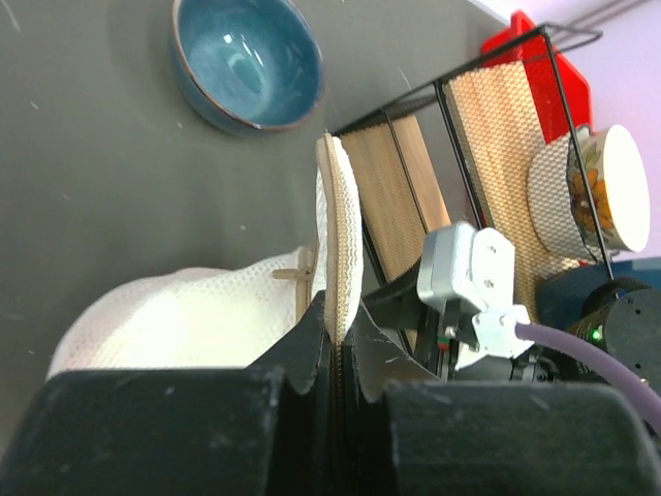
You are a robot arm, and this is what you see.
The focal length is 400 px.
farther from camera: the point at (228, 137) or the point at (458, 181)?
My answer is the point at (458, 181).
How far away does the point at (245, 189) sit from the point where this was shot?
Maybe 39.2 cm.
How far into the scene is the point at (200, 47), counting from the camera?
I'd say 36.7 cm.
